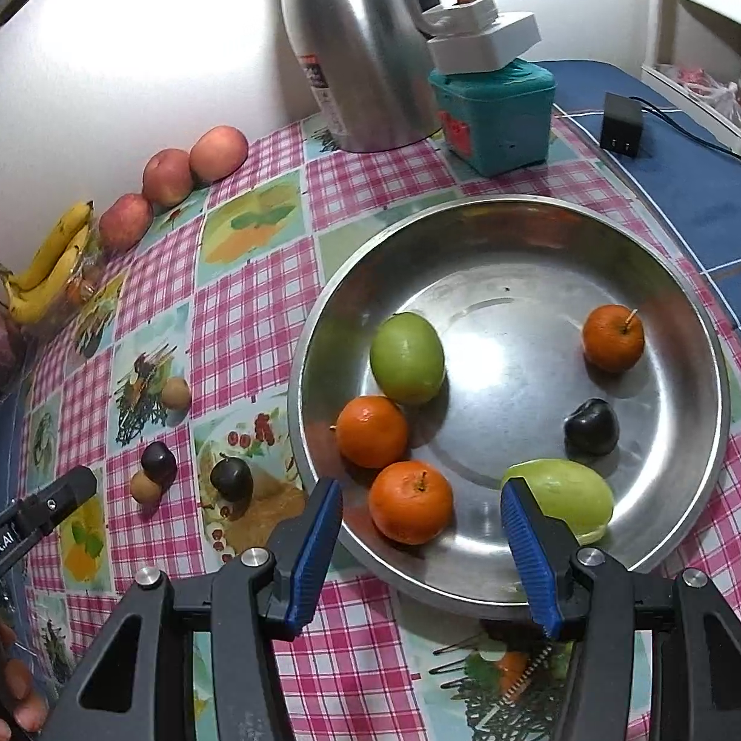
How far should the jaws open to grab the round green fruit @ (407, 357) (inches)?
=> about 1.4 in
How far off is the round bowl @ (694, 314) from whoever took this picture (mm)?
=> about 157 mm
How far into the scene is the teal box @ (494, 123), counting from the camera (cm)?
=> about 20.6 cm
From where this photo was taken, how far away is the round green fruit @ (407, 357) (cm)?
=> about 17.6 cm
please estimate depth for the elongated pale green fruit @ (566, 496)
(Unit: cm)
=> about 14.1 cm
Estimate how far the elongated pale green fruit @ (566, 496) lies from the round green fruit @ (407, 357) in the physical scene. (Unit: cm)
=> about 9.6 cm
